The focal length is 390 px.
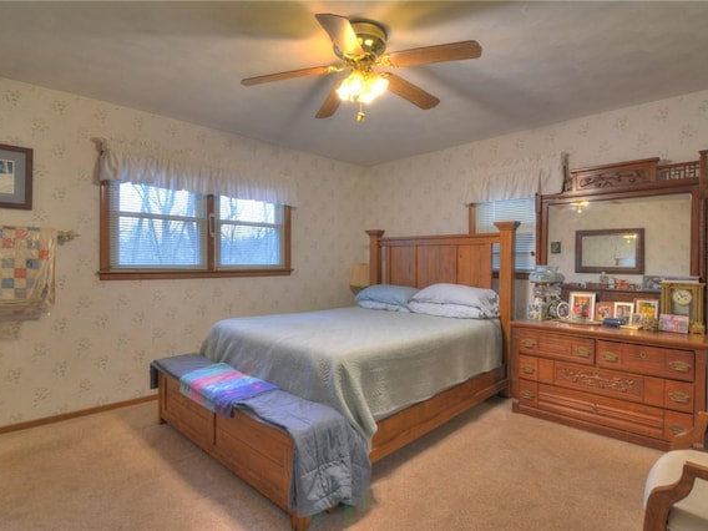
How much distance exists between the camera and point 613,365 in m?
2.70

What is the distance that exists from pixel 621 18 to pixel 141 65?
2.75 meters

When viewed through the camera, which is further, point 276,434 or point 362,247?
point 362,247

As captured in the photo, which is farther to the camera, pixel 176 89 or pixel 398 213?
pixel 398 213

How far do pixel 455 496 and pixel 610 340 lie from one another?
1.59m

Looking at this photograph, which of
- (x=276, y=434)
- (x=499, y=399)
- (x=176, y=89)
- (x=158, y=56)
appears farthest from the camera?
(x=499, y=399)

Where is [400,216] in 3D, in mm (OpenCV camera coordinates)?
(569, -601, 4740)

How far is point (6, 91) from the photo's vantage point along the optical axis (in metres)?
2.68

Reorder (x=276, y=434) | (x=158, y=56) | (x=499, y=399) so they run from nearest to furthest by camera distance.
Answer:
(x=276, y=434) → (x=158, y=56) → (x=499, y=399)

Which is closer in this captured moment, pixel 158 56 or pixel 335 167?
pixel 158 56

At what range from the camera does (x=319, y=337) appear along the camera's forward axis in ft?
8.22

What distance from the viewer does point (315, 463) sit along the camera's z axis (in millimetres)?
1762

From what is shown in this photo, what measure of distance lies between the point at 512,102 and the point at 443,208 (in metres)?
1.48

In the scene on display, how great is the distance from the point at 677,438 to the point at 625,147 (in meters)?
2.39

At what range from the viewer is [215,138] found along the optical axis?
371 centimetres

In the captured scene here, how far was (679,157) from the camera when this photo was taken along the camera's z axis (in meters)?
2.94

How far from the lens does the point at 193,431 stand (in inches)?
97.3

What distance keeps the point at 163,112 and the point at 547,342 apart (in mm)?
3663

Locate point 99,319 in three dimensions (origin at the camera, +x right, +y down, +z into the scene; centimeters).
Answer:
(-205, 44, 309)

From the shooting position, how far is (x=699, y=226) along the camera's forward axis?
277 centimetres

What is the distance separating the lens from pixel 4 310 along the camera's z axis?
265 centimetres

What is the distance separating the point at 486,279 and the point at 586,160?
132cm

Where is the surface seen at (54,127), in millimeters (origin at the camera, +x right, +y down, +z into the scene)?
(-2239, -1028, 2870)
